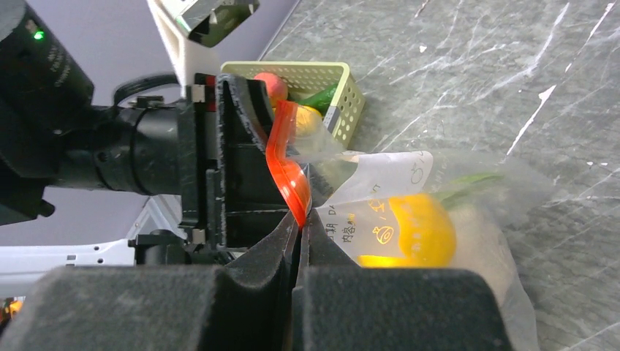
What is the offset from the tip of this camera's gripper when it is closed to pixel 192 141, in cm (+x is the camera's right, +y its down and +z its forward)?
(-6.2, -3.7, 2.5)

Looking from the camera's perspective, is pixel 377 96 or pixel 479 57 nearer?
pixel 479 57

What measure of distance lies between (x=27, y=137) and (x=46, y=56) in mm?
45

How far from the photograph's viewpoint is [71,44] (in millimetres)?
511

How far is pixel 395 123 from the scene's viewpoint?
450mm

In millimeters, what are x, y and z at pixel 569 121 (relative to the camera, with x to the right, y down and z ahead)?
(274, -56, 338)

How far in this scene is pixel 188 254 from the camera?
49.6 cm

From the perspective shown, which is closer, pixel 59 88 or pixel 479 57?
pixel 59 88

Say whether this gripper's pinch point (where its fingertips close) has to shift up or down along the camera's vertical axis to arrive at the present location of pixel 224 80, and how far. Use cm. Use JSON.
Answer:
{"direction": "up", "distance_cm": 6.8}

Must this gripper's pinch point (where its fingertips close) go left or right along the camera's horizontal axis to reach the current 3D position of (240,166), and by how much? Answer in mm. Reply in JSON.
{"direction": "left", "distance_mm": 37}

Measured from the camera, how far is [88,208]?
2.141 feet

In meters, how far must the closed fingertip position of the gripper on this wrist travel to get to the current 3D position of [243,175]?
0.053

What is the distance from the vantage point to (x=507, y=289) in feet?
0.996

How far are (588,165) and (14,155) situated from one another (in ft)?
1.506

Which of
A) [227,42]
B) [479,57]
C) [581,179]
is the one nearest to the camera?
[581,179]

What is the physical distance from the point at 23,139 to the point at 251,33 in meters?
0.606

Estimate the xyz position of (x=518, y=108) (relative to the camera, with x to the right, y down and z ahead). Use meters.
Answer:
(0.238, -0.077, 0.370)

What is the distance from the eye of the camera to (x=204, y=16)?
0.540 ft

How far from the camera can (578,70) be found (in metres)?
0.350

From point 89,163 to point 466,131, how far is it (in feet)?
1.266

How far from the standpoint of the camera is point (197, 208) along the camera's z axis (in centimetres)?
18.1

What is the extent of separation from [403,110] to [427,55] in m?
0.091

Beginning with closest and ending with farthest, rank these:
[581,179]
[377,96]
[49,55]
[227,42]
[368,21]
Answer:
[49,55] < [581,179] < [377,96] < [368,21] < [227,42]

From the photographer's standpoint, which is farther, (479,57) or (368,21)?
(368,21)

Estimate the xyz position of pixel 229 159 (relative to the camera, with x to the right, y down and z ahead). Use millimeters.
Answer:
(-48, -8, 178)

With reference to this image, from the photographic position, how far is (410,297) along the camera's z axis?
31mm

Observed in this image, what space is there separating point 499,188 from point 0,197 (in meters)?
0.417
